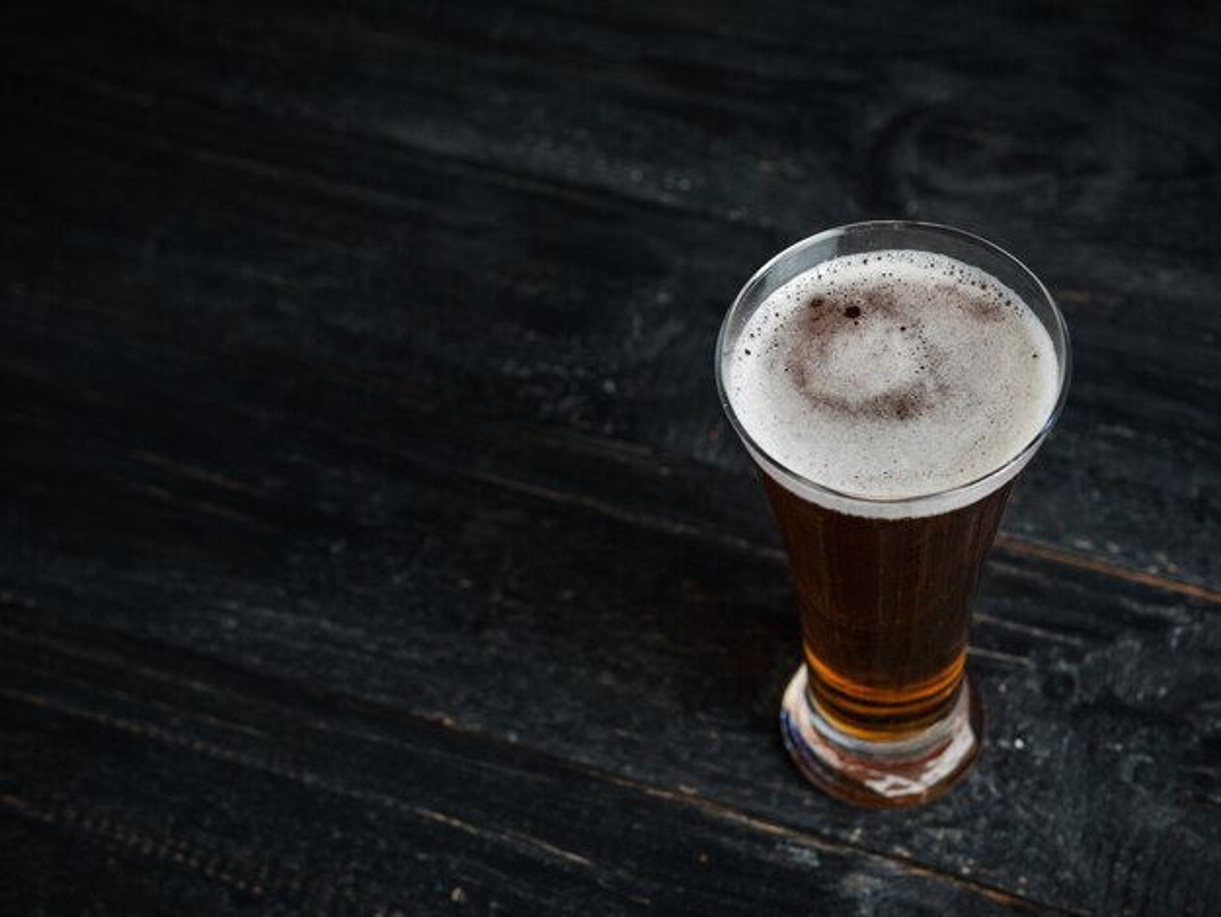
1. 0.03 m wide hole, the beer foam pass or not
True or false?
false
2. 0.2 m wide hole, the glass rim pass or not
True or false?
true
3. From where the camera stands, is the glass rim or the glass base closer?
The closer one is the glass rim.
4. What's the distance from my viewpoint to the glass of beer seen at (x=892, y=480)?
It's 0.647 m away.
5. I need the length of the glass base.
About 0.054 m.
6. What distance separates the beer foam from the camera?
About 0.663 m from the camera.
